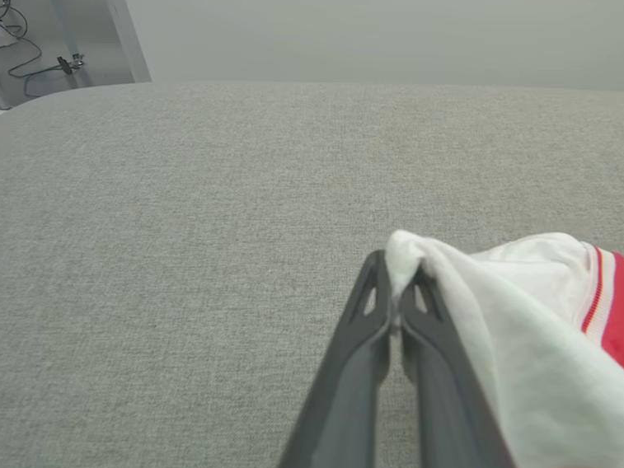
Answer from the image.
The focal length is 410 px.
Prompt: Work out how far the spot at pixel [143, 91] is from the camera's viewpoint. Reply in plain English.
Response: The z-distance from the camera to the spot at pixel [143, 91] is 0.420 metres.

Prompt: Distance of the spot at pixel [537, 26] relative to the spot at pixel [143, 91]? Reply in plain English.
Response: The straight-line distance between the spot at pixel [143, 91] and the spot at pixel [537, 26] is 0.532 metres.

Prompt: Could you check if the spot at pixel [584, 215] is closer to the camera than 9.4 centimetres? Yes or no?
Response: no

